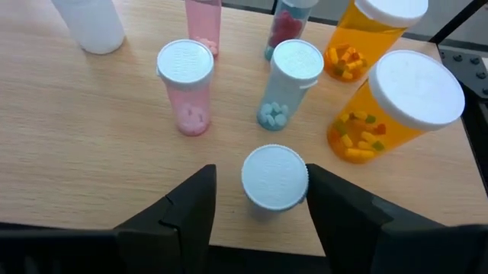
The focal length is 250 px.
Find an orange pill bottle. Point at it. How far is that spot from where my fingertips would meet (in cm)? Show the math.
Where the fingertips would meet: at (267, 179), depth ≈ 10.9 cm
Orange pill bottle: at (407, 103), depth ≈ 11.6 cm
Forward = object depth - fingertip depth = 11.6 - 10.9 = 0.7 cm
Right of the fingertips ≈ 6.7 cm
Down from the fingertips ≈ -3.4 cm
Straight-line distance = sqrt(forward^2 + right^2 + down^2) = sqrt(0.7^2 + 6.7^2 + (-3.4)^2) = 7.5 cm
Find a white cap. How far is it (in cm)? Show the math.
Position in the image: (414, 86)
Edges: (382, 57), (449, 123)
Size in pixels = sqrt((449 - 382)^2 + (123 - 57)^2) = 94 px
Real size ≈ 4.4 cm
Depth = focal length * real size / size in pixels = 250 * 4.4 / 94 = 11.7 cm
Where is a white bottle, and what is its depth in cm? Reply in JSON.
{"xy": [90, 17], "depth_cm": 15.9}
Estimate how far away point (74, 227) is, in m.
0.14
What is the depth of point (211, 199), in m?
0.09
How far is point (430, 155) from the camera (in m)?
0.18
